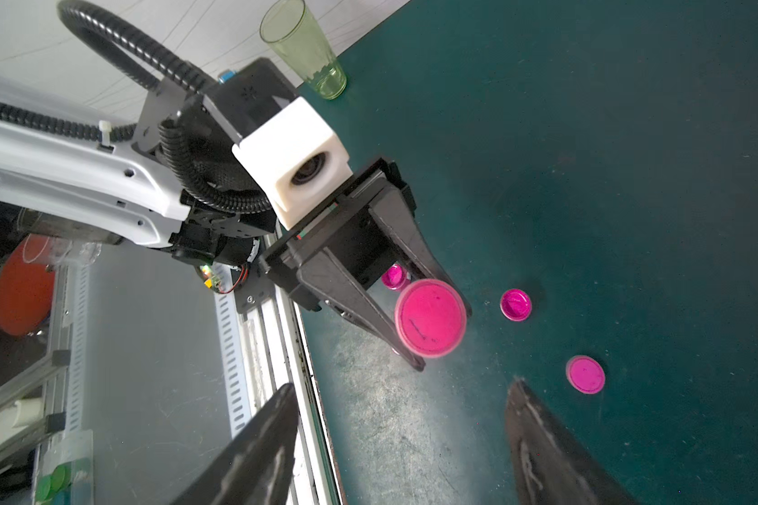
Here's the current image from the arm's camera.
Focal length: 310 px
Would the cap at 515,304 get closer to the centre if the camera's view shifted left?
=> no
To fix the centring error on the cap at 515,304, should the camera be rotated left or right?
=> right
